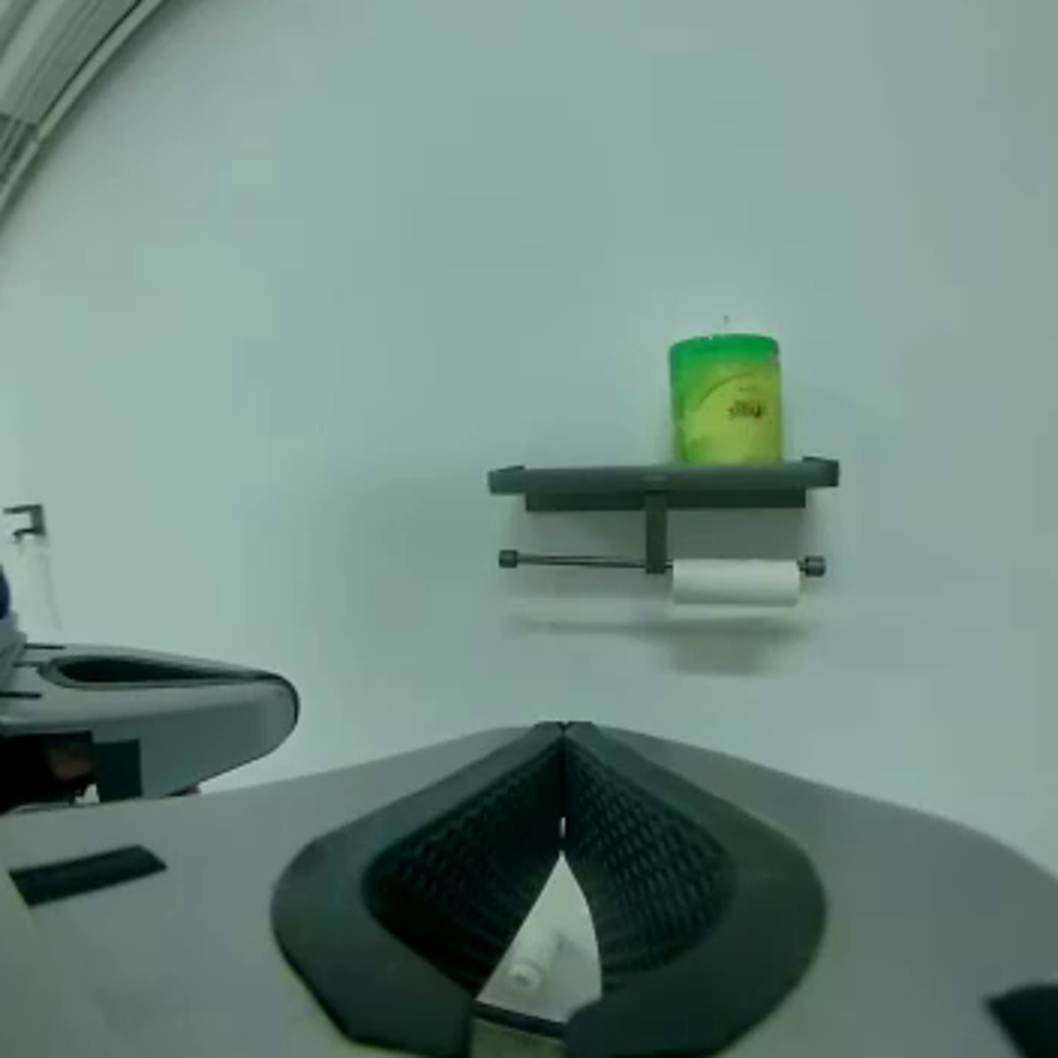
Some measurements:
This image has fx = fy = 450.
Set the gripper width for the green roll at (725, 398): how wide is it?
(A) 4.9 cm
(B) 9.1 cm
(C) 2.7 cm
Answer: (B)
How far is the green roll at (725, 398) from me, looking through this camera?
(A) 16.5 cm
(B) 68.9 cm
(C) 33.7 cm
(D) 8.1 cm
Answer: (C)
